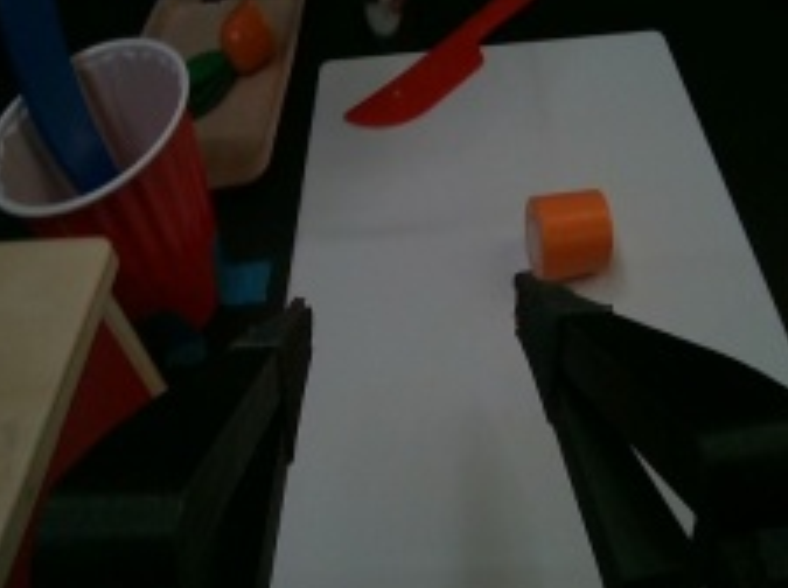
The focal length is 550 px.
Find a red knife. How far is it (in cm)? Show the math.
Position in the image: (439, 61)
Opposite edges: (439, 46), (465, 79)
Apparent span = sqrt((465 - 439)^2 + (79 - 46)^2) = 42 px
Physical span ≈ 3.3 cm
Distance from the camera = focal length * physical span / apparent span = 550 * 3.3 / 42 = 43.2 cm
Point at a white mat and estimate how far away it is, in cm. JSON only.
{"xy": [481, 439], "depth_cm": 27.6}
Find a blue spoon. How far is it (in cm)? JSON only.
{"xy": [33, 19], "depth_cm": 26.6}
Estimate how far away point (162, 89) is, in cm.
29.5
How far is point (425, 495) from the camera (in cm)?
26.5
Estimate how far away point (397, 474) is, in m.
0.27
